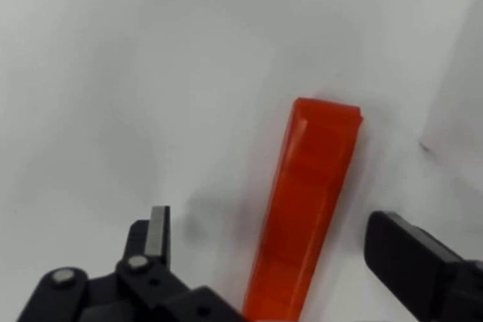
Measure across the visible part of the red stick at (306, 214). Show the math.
True size ≈ 2.2 cm
Edge pixels: (268, 204), (332, 221)
Size in the image = √((332 − 268)² + (221 − 204)²) = 66 px
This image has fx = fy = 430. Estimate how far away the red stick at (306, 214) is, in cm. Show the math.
Depth = focal length × true size ÷ size in the image = 430 × 2.2 ÷ 66 = 14.3 cm
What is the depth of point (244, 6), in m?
0.141
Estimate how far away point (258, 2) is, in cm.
14.0
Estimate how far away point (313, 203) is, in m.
0.146
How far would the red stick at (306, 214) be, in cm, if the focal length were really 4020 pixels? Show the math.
Depth = focal length × true size ÷ size in the image = 4020 × 2.2 ÷ 66 = 134.0 cm
